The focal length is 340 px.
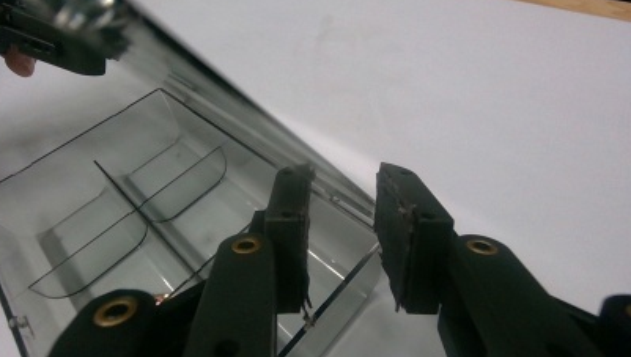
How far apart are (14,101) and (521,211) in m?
0.433

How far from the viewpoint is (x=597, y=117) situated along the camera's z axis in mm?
226

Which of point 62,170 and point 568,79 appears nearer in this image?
point 62,170

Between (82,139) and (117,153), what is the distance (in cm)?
2.5

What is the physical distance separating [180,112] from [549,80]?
26.7 centimetres

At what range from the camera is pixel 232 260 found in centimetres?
6.4

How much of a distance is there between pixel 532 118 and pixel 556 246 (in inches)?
3.87

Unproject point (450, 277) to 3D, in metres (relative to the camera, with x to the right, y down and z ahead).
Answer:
(0.029, 0.021, 0.073)

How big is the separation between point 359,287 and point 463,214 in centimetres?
8.5

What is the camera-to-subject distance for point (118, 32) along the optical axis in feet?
0.625

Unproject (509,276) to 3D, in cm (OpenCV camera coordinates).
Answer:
(3.6, 1.8, 6.5)

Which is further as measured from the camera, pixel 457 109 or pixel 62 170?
pixel 457 109

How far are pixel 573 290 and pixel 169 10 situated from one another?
1.562 feet

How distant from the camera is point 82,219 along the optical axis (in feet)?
0.709

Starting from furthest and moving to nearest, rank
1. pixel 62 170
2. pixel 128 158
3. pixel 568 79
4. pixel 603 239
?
pixel 568 79
pixel 128 158
pixel 62 170
pixel 603 239

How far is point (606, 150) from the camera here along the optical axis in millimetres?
208

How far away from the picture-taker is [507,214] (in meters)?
0.187

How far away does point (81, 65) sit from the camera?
0.578 feet

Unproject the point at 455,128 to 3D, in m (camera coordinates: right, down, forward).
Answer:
(0.095, -0.034, 0.234)

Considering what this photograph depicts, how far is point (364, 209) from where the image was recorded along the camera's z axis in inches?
7.85

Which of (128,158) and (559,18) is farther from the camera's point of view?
(559,18)

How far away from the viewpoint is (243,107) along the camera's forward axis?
0.902 feet

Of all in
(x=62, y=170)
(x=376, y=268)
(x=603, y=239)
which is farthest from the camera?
(x=62, y=170)
